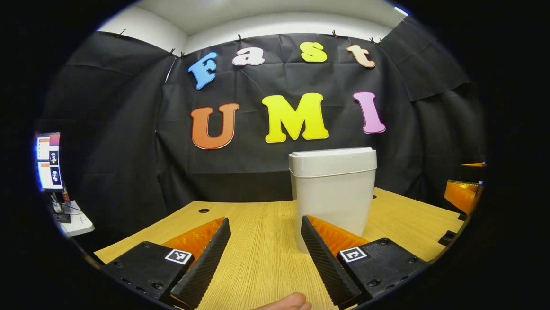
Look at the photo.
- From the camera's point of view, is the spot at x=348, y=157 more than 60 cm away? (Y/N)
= N
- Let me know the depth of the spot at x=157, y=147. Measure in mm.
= 694
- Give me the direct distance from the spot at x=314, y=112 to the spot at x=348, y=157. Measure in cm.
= 58
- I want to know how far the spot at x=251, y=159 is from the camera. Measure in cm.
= 75
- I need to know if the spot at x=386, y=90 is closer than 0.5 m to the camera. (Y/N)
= N
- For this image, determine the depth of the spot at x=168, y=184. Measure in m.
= 0.72
